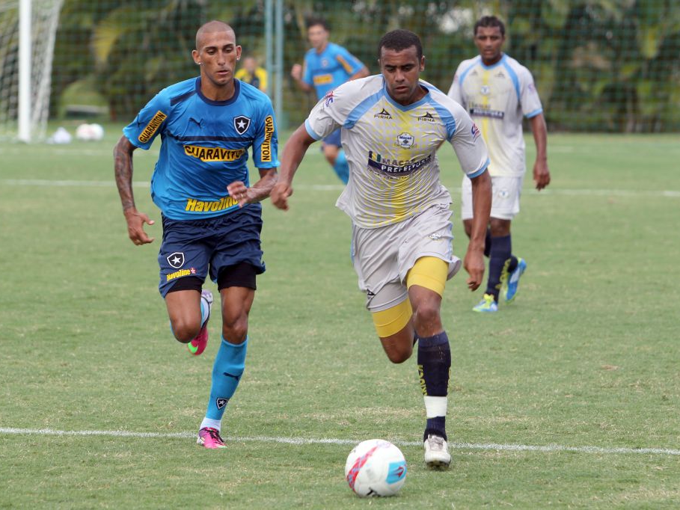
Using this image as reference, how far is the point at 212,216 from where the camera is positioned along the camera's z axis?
40.3 ft

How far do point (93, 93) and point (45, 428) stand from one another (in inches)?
1979

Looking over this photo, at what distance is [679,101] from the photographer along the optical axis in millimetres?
58134

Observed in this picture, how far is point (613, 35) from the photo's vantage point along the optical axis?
5848cm

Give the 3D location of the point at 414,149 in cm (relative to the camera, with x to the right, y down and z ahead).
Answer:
(37, -52, 1181)

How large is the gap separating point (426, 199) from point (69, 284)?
9076mm

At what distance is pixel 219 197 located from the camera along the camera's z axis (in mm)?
12320

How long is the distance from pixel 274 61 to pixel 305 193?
900 inches

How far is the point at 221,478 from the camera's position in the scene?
10289mm

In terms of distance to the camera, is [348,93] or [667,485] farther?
[348,93]

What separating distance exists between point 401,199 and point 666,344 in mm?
4619

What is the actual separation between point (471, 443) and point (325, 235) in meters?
15.5

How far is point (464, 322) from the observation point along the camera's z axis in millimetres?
17923

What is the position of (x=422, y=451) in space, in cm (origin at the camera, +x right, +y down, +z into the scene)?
(38, 92, 1118)

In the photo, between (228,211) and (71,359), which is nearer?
(228,211)

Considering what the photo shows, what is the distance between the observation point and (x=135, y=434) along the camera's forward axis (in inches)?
461

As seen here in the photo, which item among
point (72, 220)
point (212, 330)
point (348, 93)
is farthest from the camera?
point (72, 220)

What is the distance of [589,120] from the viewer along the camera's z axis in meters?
59.7

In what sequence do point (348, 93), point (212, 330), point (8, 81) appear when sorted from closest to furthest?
1. point (348, 93)
2. point (212, 330)
3. point (8, 81)

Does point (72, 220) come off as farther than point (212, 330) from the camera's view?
Yes

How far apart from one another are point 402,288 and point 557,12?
4579 cm

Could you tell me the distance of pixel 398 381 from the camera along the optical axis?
14.2 m

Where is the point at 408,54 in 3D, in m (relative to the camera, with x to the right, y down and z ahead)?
(0.32, -0.95, 11.27)
